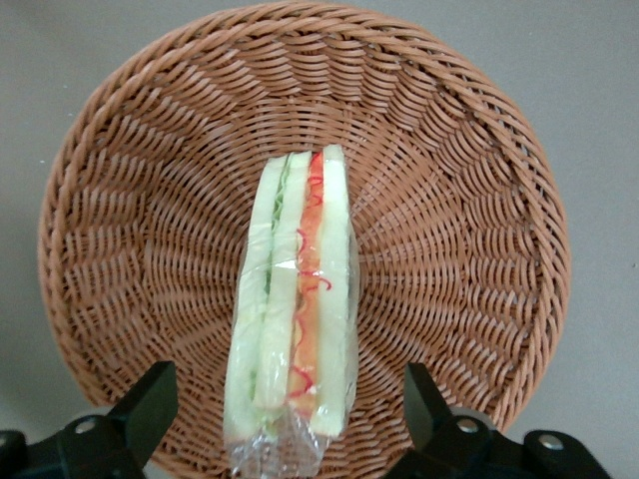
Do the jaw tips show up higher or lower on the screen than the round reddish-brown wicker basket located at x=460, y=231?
lower
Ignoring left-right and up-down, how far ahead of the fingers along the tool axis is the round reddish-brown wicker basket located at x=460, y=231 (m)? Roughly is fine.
around 0.09 meters
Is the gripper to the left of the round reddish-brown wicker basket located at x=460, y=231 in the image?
yes
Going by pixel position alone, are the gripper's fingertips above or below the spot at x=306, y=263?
below
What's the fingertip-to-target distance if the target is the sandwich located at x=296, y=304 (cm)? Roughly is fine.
around 3 centimeters
